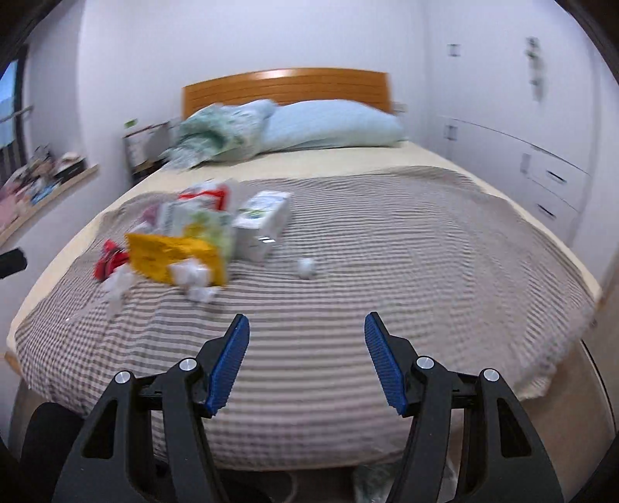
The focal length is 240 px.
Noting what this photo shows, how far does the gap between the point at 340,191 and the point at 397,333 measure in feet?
1.689

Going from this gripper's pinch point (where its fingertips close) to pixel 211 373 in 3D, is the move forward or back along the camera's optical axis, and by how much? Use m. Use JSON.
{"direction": "back", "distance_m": 0.057}

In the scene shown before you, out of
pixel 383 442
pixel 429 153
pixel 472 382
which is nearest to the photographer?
pixel 472 382

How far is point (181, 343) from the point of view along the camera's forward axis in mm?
264

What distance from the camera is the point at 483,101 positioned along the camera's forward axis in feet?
3.377

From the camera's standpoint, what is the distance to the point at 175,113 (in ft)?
5.086

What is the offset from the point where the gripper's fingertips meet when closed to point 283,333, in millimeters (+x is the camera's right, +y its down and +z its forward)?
(-33, 62, 164)

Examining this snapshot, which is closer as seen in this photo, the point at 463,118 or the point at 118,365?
the point at 118,365

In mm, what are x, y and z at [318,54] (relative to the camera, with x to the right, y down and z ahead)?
(81, -1675, 1445)

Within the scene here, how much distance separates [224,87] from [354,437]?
2.159m

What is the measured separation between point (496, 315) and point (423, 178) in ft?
2.178

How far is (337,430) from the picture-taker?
0.658 ft

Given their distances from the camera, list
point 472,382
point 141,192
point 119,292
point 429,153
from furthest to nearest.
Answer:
point 429,153
point 141,192
point 119,292
point 472,382

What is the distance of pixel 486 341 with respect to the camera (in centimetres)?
25.4

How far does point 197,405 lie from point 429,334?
11.96 inches

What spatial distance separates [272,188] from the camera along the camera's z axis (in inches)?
28.98

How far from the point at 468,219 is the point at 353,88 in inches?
65.53

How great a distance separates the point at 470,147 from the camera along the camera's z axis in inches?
52.47

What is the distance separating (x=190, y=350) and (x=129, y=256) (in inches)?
9.53

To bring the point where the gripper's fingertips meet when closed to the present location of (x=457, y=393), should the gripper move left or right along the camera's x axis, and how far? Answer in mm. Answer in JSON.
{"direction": "right", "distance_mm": 51}

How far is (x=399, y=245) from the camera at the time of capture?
1.495 feet

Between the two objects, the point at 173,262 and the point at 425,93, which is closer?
the point at 173,262

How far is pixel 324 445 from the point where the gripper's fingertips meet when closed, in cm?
17.6

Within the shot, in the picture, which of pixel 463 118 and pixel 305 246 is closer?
pixel 305 246

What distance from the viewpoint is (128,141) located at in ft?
4.419

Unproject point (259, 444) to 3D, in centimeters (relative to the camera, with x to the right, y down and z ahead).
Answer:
(-5.2, 19.8, 18.9)

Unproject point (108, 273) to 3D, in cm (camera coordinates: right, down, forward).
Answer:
(-41.6, 3.5, 36.7)
